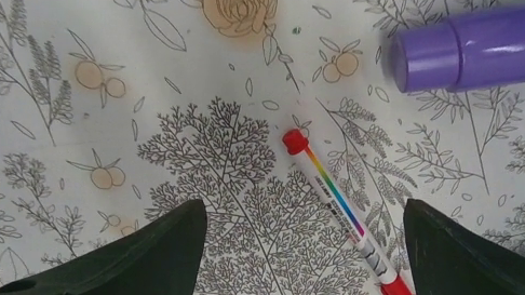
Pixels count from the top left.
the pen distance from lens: 9.2 inches
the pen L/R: Right
